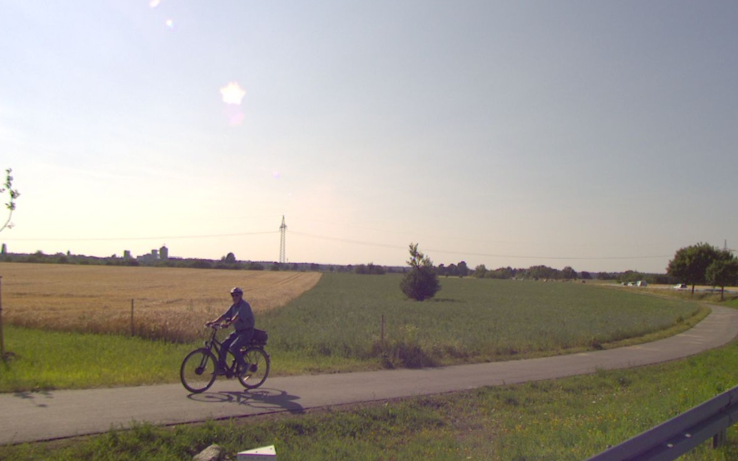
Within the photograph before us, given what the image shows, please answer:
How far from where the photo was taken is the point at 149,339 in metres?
18.1

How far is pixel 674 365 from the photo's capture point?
19571 millimetres

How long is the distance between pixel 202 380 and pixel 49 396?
3062mm

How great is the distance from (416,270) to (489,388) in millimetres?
63384

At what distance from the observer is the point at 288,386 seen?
1137 centimetres

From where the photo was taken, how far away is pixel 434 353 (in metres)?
18.2

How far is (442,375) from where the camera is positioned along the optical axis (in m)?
14.2

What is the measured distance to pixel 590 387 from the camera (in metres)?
14.1

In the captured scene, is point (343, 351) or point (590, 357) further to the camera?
point (590, 357)

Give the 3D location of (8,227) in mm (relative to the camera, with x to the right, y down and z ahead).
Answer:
(-7940, -71, 13916)

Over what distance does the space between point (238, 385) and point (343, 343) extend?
22.1 ft

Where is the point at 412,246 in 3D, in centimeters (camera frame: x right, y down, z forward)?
(525, 190, 7708)

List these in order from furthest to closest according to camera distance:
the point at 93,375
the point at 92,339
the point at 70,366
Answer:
the point at 92,339
the point at 70,366
the point at 93,375

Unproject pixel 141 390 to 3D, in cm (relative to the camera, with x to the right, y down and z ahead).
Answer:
(-368, 251, 1016)

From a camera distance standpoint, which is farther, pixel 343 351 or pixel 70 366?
pixel 343 351

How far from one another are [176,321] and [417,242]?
58.2 meters

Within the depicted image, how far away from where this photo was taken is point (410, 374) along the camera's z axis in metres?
14.4

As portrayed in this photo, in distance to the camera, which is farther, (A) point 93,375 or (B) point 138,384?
(A) point 93,375

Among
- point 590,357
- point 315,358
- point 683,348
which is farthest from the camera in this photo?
point 683,348

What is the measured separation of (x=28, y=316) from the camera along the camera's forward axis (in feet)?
70.0

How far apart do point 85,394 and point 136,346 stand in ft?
26.3

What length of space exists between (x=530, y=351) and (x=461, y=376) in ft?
28.2

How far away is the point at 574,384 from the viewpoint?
13.8 metres
